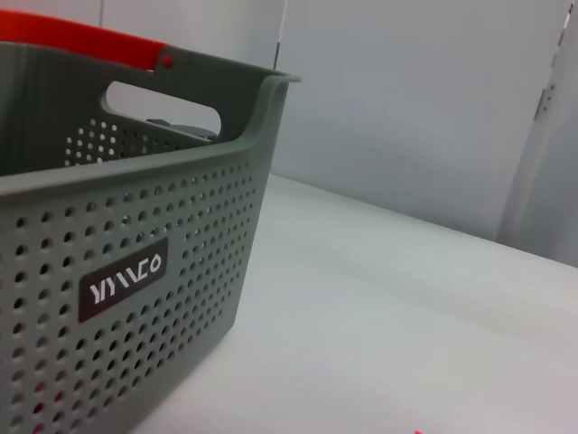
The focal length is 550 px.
### Is the spot at (x=218, y=291) more remote from the camera than the spot at (x=114, y=353)?
yes

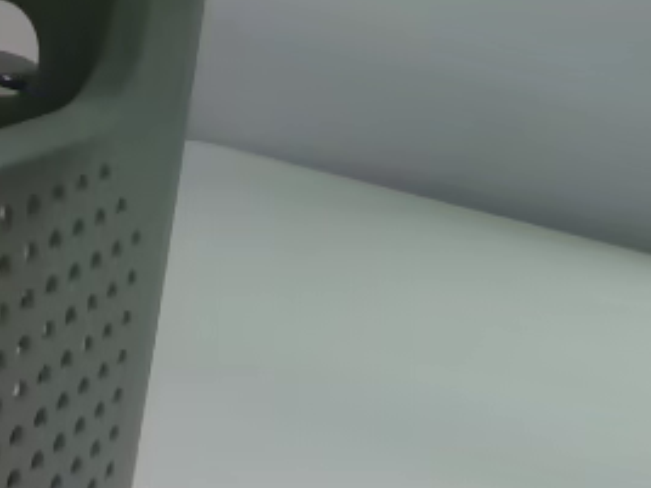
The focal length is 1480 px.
### Is the spot at (x=499, y=467) more remote from the camera than the spot at (x=251, y=27)?
no

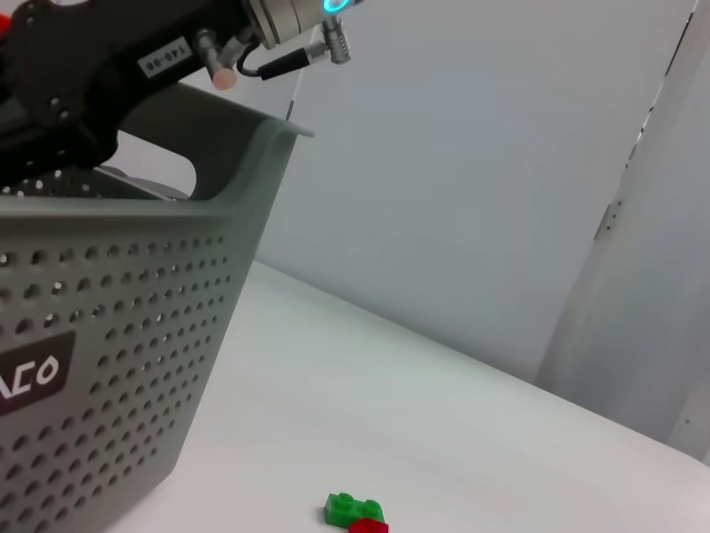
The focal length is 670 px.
### Is the spot at (x=647, y=97) more remote from the camera than the spot at (x=530, y=485)?
yes

